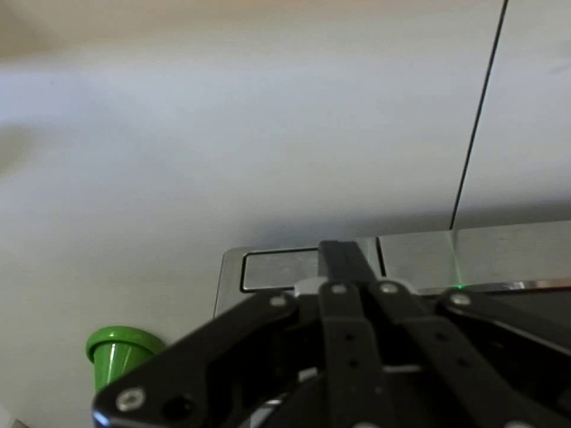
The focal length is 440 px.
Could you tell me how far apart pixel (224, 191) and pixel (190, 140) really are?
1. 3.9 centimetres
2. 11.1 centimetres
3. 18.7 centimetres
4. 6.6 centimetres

1

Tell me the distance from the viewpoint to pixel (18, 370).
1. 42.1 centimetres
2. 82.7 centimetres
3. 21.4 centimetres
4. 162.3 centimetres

1

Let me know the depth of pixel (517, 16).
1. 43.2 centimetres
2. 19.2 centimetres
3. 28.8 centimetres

2

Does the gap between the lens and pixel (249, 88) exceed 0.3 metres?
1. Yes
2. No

2

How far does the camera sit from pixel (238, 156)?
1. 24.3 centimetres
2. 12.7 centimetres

1

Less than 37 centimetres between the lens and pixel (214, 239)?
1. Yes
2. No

1

